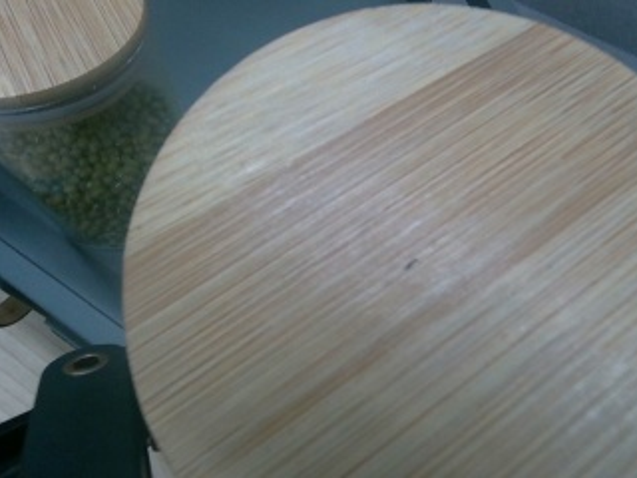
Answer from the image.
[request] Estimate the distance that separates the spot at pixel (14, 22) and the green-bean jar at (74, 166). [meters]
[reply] 0.043 m
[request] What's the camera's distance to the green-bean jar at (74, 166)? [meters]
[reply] 0.149 m
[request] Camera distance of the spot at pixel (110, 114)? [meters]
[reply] 0.140 m
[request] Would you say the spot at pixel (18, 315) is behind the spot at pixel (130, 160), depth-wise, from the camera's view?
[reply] yes
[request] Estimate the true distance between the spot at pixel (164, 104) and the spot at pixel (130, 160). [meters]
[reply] 0.024 m
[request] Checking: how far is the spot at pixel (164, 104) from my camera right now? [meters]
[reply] 0.162 m
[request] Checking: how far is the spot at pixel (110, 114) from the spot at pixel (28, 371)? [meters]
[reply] 0.232 m
